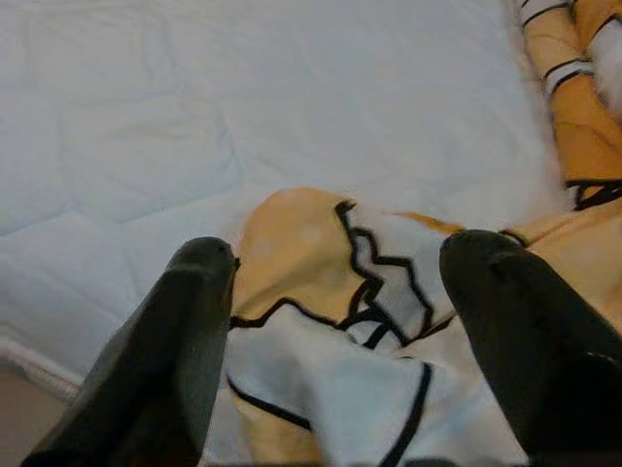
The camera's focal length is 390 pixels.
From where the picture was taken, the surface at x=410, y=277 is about 0.21 m away.
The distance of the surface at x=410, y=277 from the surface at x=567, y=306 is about 0.14 m.
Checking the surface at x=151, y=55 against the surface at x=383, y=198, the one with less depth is the surface at x=383, y=198.
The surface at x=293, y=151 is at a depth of 0.28 m.
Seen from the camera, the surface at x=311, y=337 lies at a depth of 0.19 m.
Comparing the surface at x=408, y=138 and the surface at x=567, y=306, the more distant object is the surface at x=408, y=138.
